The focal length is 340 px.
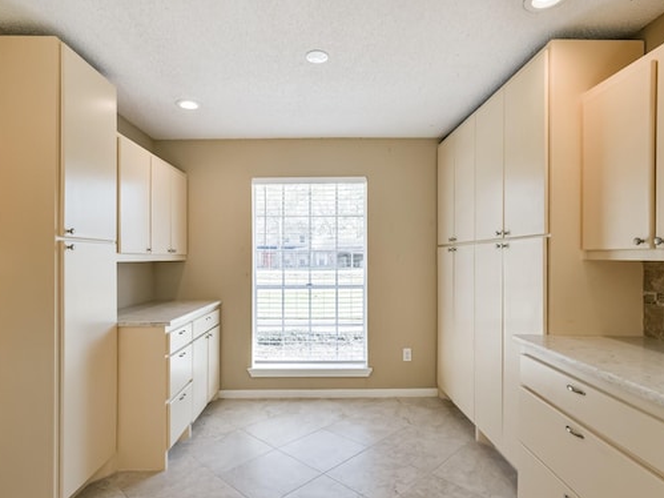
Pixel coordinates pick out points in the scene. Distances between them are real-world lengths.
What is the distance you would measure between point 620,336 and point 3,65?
11.0 feet

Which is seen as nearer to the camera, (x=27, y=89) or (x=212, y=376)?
(x=27, y=89)

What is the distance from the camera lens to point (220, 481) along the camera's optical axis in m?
2.02

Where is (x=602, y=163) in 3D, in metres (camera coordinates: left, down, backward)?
(-1.28, -0.40, -1.71)

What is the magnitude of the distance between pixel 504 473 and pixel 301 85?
111 inches

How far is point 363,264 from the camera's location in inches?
134

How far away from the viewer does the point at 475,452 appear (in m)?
2.38

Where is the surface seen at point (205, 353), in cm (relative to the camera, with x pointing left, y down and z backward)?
(107, 88, -283)

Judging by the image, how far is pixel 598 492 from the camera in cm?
122

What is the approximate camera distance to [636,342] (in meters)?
1.65

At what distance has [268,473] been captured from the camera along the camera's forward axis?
2.10 metres

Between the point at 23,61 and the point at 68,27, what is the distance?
28 cm

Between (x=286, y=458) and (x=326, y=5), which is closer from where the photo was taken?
(x=326, y=5)

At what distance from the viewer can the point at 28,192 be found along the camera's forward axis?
1.64 metres

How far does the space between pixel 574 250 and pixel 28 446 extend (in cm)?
286

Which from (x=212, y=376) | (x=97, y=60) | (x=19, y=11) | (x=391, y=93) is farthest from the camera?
(x=212, y=376)

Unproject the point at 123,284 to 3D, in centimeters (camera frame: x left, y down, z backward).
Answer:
(171, 29, -274)

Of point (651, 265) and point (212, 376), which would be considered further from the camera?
point (212, 376)

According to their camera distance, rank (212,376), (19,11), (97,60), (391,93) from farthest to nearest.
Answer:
(212,376) → (391,93) → (97,60) → (19,11)

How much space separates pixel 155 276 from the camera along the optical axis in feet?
10.8

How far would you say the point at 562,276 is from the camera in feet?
5.86

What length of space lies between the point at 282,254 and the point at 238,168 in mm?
948

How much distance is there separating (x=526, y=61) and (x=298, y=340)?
280 centimetres
